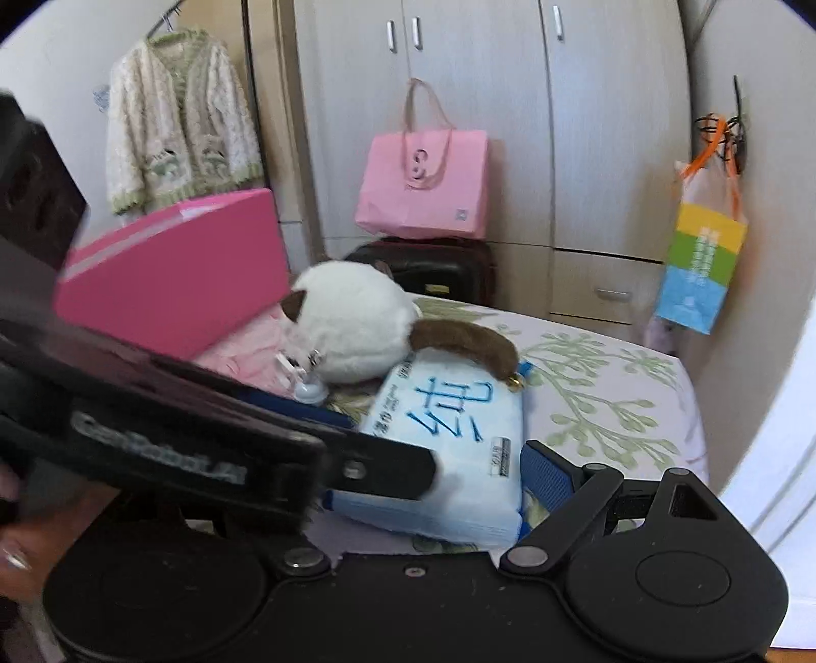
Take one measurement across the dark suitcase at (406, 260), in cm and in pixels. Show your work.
Physical span ≈ 35.5 cm
Endpoints: (353, 251), (495, 275)
Span in pixels = √((495 − 353)² + (275 − 251)²) = 144 px
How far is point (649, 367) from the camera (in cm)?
23.1
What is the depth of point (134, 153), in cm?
78.0
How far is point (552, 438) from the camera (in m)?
0.186
